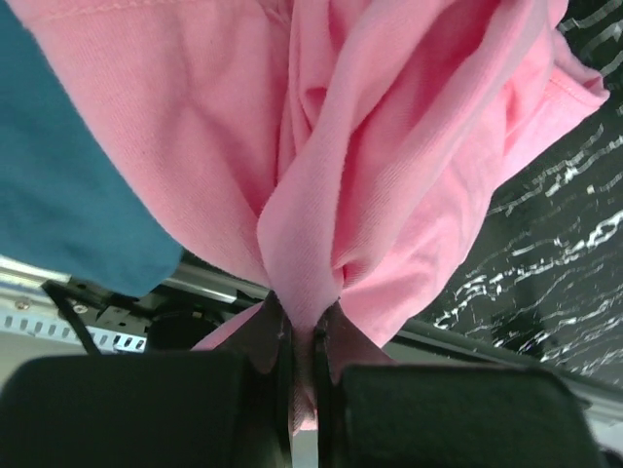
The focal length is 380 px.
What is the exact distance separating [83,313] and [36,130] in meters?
0.209

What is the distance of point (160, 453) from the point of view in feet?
0.116

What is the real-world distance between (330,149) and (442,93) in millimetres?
54

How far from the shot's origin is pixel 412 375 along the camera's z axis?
0.131 ft

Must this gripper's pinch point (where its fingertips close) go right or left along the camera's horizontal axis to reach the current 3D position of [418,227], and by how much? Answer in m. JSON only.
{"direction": "right", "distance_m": 0.053}

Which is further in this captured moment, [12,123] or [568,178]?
[568,178]

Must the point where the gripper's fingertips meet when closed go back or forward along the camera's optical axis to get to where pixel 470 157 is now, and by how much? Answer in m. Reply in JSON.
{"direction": "forward", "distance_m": 0.043}

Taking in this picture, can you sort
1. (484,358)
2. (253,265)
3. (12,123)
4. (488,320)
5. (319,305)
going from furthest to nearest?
(484,358) > (488,320) > (12,123) > (253,265) > (319,305)

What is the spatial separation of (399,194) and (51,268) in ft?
0.642

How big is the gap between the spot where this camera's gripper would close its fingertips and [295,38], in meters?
0.100

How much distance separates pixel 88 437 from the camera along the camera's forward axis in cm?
3.0

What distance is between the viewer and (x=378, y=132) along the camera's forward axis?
0.137 m

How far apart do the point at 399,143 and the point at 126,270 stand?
0.169 metres

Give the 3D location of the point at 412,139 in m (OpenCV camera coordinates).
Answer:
(0.035, -0.034, 0.133)

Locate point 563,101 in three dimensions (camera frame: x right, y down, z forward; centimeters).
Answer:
(13.8, -7.5, 20.6)

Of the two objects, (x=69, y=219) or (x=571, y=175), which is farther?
(x=571, y=175)

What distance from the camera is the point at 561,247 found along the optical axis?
13.44 inches

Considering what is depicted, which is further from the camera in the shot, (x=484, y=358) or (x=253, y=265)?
(x=484, y=358)

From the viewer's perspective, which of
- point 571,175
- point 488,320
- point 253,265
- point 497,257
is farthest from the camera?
point 488,320

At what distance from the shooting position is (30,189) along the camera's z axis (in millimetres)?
181

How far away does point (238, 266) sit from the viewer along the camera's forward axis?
13.0cm

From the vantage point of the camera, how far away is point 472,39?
0.462ft

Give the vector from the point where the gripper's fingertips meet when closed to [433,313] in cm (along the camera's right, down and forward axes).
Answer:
(12.8, 6.0, 24.6)

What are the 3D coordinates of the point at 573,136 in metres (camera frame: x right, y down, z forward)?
(0.178, -0.069, 0.256)

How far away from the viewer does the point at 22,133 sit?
0.165 meters

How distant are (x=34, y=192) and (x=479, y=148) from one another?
0.222 m

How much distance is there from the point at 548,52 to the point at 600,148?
12.6 cm
